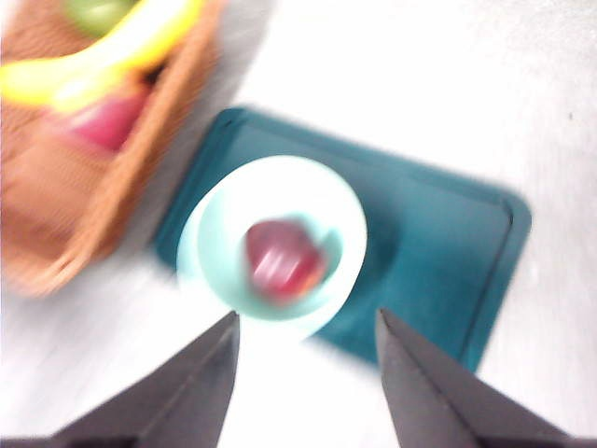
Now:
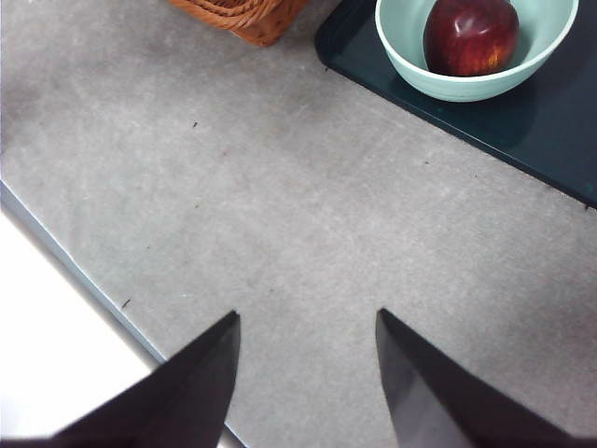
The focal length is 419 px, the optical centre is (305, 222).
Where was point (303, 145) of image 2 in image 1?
hidden
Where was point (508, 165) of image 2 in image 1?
[352, 362]
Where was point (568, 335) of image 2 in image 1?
out of view
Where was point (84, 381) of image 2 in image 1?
out of view
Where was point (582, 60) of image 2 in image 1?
[397, 240]
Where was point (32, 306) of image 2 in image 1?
out of view
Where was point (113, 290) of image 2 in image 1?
out of view
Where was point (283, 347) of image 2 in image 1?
out of view
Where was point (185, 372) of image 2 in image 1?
on the gripper
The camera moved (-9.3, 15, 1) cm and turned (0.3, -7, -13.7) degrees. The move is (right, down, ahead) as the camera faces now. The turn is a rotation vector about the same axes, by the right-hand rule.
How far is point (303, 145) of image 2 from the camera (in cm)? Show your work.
Same point in image 1: hidden, so can't triangulate
Depth ≈ 33.2 cm
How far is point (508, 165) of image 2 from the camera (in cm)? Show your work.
Same point in image 1: (352, 362)
Lens distortion: small
Without the rotation = (352, 362) rotated by (-0.3, 7, 13.7) degrees = (369, 380)
Shift in y = 380 - 165 = 215 px
Pixels from centre = 380 - 222 = 158 px
Depth = (focal length × move down - pixels from centre × move ahead) / shift = (419 × 15 - 158 × 1) / 215 = (6285 - 158) / 215 = 6127 / 215 = 28.5 cm
